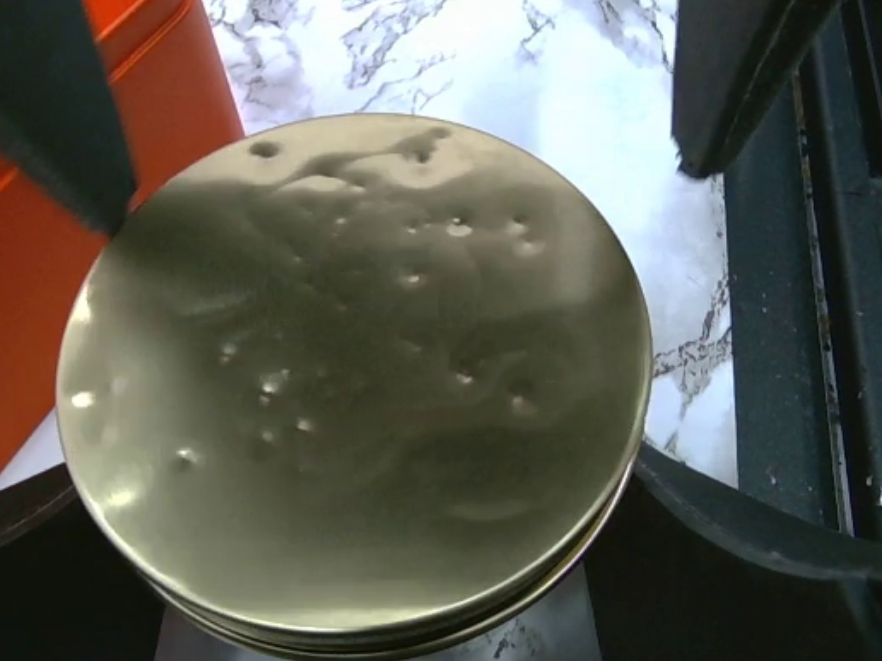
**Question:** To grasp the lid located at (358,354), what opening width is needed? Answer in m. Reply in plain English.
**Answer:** To fit around the lid located at (358,354), the fingers should spread 0.078 m.

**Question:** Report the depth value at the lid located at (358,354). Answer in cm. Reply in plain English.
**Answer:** The lid located at (358,354) is at a depth of 8.8 cm.

